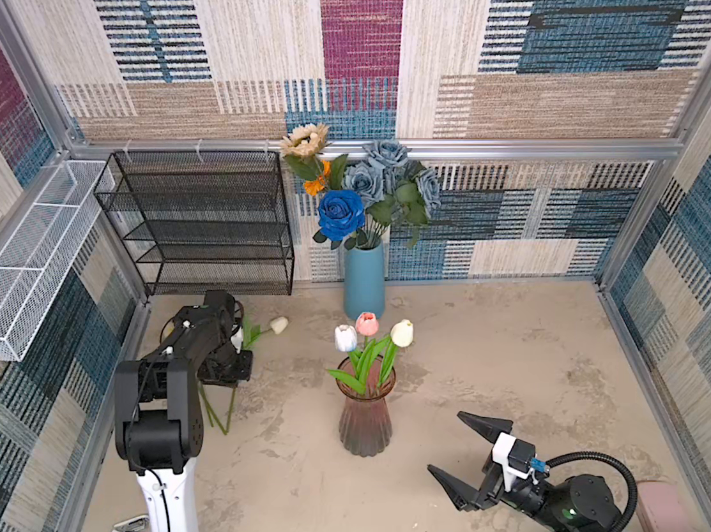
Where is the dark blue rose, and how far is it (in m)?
(342, 212), 0.717 m
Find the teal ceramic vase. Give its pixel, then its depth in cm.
(365, 277), 106.8 cm
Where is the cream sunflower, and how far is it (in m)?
(304, 141), 0.869 m
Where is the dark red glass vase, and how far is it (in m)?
(365, 431), 0.870 m
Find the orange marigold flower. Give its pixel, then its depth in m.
(313, 187), 0.960 m
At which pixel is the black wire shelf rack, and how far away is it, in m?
(191, 223), 1.128 m
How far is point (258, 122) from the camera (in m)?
0.945
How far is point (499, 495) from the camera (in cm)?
66.2
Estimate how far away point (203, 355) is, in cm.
72.3
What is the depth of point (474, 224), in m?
1.163
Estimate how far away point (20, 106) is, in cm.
83.7
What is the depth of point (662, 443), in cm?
96.4
